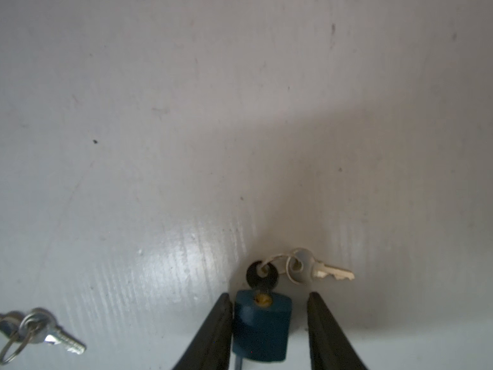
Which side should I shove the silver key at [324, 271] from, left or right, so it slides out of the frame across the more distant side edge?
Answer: Right.
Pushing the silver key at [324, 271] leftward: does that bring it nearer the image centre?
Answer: Yes.
